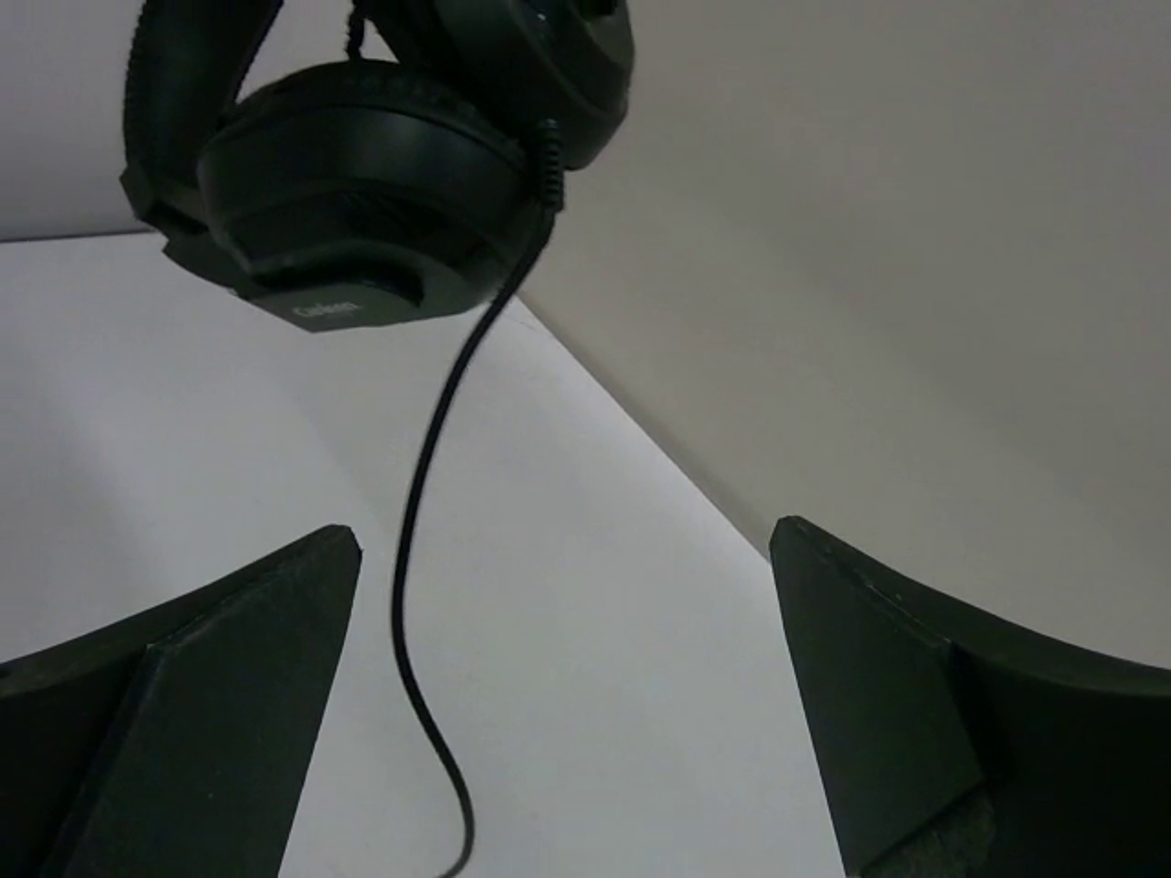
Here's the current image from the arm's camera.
Looking at the ear cup located at (359, 187), how wide is it in mm?

Probably around 77 mm.

What distance is the ear cup located at (359, 187) from the camera at in mm?

Approximately 155 mm.

